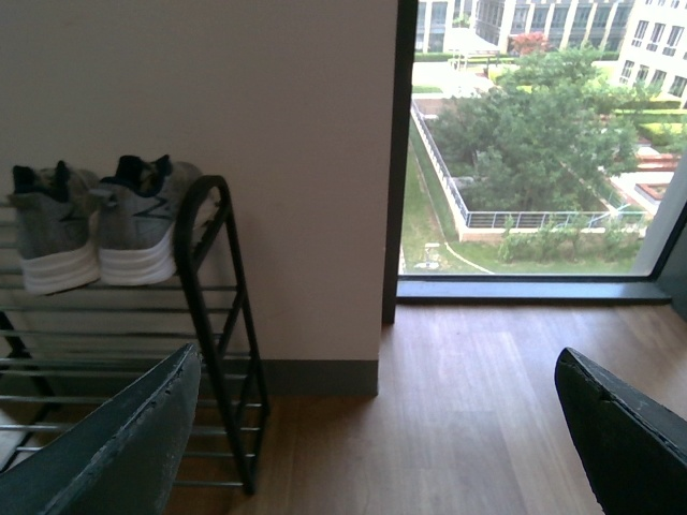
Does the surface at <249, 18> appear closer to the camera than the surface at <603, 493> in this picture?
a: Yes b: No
b

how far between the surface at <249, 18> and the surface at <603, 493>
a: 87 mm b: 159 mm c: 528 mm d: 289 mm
c

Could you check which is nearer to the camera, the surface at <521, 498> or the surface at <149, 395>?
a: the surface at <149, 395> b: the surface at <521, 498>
a

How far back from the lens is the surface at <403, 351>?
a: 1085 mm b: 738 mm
a

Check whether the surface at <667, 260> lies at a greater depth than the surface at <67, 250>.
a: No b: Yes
b

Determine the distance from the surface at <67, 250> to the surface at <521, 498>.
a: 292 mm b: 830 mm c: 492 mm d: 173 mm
b

